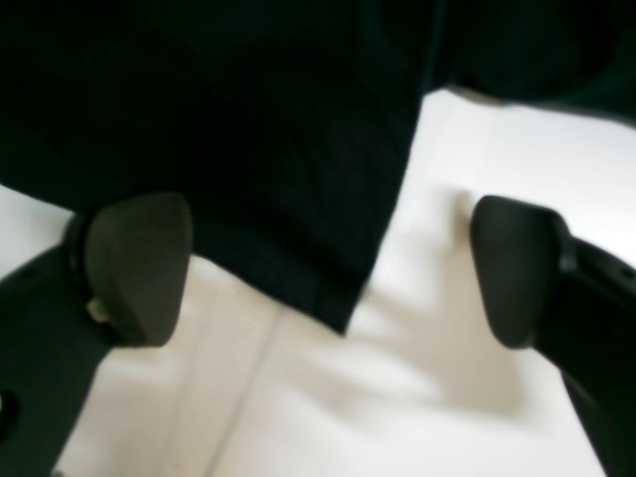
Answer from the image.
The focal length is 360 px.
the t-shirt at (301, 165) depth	127 millimetres
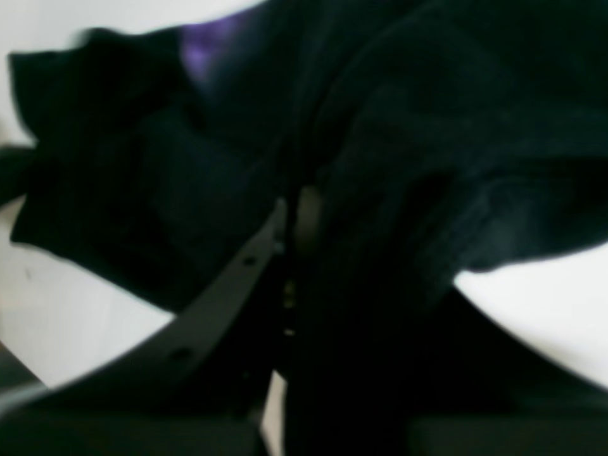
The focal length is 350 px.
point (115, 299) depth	290 millimetres
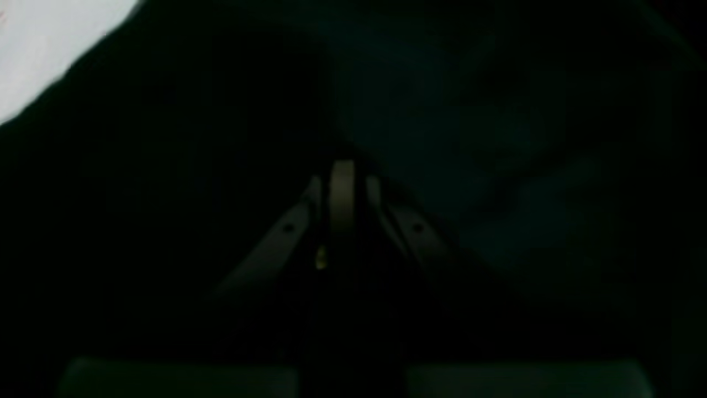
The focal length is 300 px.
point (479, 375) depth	37 millimetres
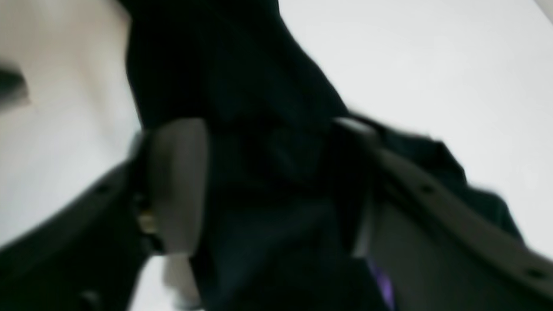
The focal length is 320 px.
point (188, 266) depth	215 millimetres
